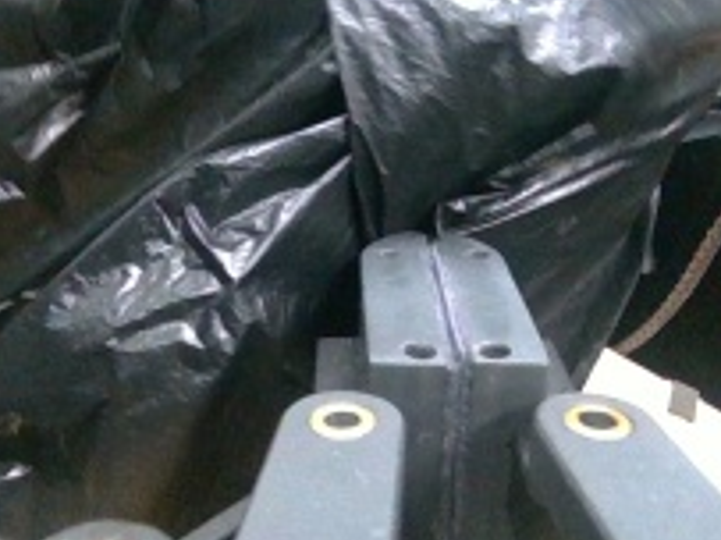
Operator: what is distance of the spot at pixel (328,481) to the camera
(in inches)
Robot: 2.6
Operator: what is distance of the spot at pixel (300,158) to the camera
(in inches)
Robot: 5.5
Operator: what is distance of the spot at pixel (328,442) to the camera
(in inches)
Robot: 2.8
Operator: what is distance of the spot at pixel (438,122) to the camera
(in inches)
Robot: 5.2
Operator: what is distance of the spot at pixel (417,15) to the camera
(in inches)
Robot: 5.2
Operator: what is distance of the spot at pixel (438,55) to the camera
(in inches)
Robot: 5.1
